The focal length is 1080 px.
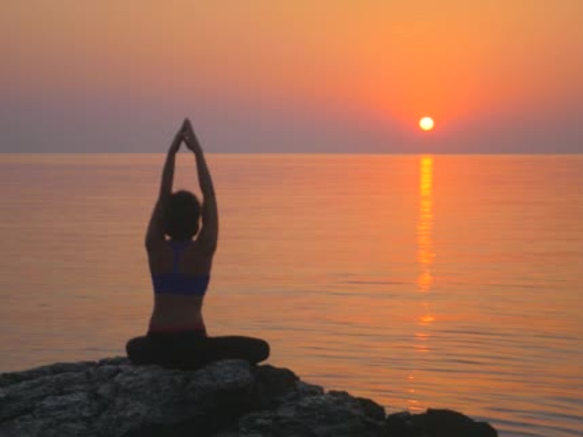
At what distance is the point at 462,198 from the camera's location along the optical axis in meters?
79.8

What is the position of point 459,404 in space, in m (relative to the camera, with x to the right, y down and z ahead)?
(2.47, 2.74, 15.86)

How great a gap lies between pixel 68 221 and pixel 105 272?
21193mm

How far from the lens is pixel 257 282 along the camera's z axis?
28951mm

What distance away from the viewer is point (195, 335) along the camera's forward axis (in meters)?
9.03

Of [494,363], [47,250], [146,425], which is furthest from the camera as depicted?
[47,250]

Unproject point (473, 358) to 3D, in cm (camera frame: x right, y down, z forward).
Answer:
(320, 246, 1898)

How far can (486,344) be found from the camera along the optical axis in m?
20.0

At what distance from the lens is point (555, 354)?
762 inches

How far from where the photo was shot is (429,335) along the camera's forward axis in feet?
69.5

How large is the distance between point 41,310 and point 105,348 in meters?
4.87

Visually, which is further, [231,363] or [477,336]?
[477,336]

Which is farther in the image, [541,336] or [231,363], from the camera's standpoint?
[541,336]

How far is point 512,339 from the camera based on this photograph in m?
20.6

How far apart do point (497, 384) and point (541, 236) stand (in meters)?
27.2

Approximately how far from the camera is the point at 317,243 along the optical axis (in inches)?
1581

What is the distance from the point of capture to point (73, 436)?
844 centimetres

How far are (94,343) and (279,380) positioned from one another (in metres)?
11.6

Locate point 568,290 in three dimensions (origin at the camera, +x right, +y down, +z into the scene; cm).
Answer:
(704, 182, 2735)

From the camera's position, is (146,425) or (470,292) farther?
(470,292)

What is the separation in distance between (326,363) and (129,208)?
150 ft

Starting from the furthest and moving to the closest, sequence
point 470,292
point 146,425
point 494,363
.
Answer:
1. point 470,292
2. point 494,363
3. point 146,425

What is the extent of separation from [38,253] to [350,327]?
696 inches
